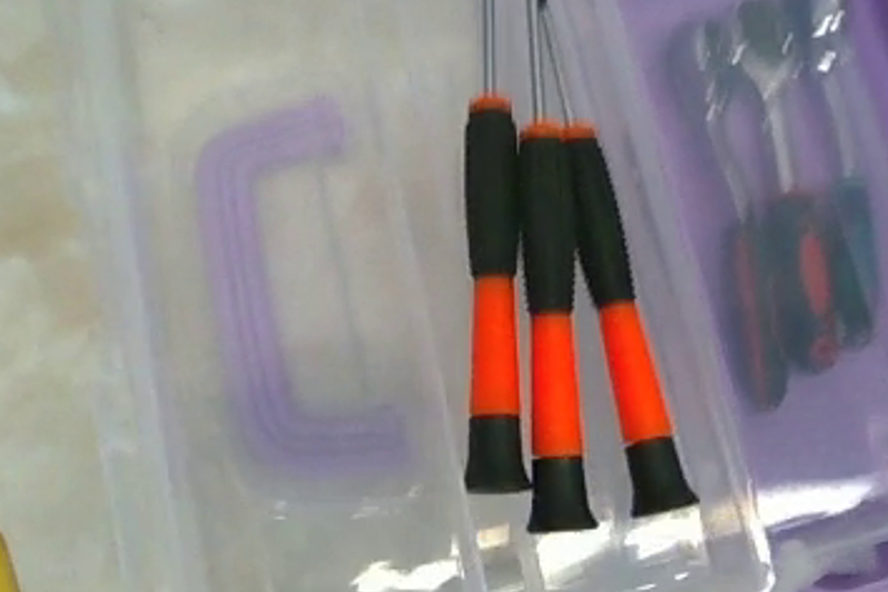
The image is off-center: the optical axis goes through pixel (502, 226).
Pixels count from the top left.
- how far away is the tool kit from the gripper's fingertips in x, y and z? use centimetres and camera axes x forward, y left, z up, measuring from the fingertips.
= 28.4, 2.3, 10.7
